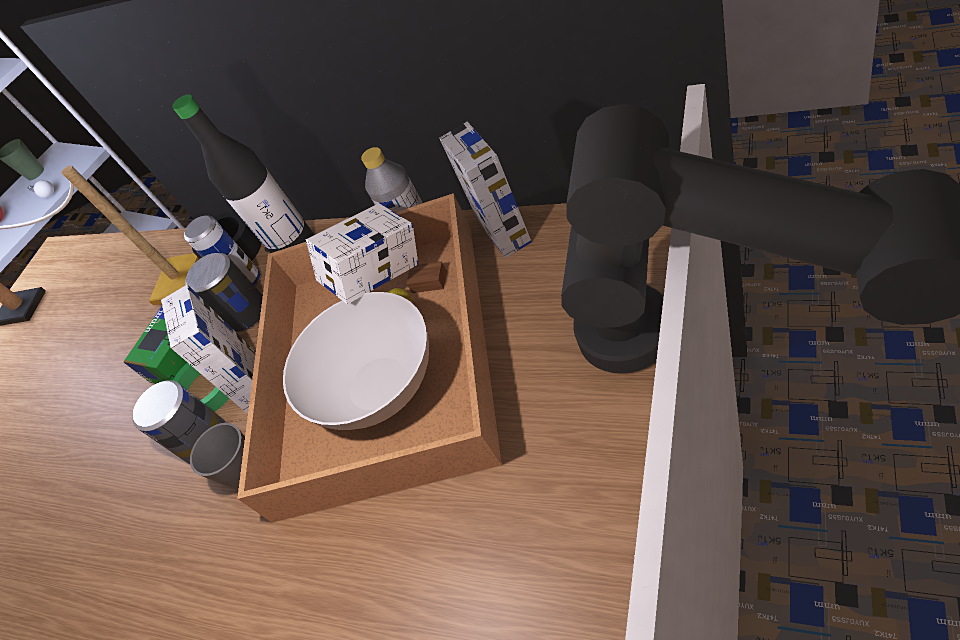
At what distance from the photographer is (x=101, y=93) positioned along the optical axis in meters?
1.553

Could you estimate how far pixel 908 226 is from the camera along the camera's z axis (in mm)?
572

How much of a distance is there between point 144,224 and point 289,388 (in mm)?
1393

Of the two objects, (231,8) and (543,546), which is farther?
(231,8)

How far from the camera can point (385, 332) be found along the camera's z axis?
3.228ft

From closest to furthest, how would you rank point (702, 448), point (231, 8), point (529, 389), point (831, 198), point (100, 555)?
point (831, 198), point (702, 448), point (529, 389), point (100, 555), point (231, 8)

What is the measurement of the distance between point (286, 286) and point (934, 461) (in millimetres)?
1380

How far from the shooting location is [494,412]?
0.878m

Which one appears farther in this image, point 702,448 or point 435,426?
point 435,426

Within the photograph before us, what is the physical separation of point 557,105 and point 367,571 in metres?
0.874

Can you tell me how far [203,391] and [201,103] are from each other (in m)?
0.733

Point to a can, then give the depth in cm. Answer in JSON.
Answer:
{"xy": [173, 417], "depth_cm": 90.6}

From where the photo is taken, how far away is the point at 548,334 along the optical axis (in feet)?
3.032

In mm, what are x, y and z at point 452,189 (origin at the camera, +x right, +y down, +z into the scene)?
(-59, -282, 1550)

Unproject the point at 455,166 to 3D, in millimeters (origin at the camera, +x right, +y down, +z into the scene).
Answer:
(-33, -207, 970)

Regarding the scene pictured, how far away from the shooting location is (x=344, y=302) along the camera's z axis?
0.969m

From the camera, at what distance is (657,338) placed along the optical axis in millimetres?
826

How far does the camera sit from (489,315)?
975 mm
